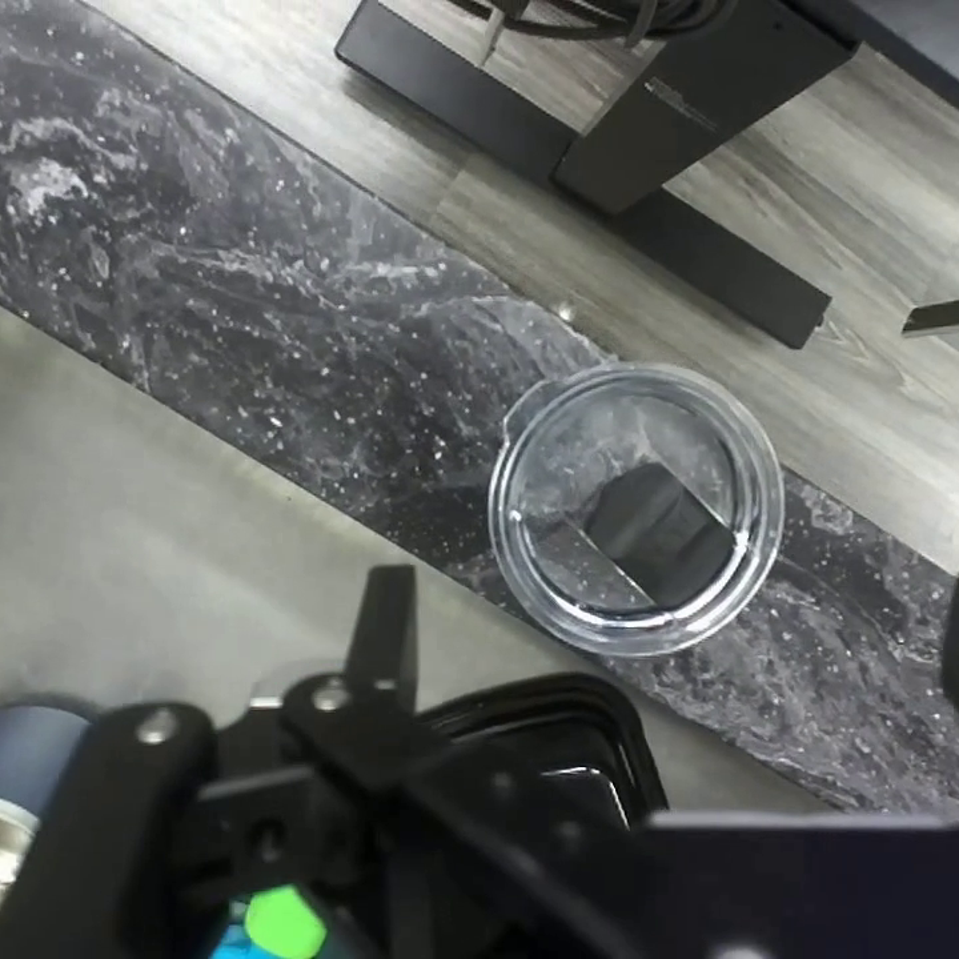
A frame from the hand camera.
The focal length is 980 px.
### Give your best guess for how wide the lid at [633, 488] is. Give it in millimeters. Just the number.
88

### camera to the lid at [633, 488] distance pls
Give it in millimeters. Just the number.
294

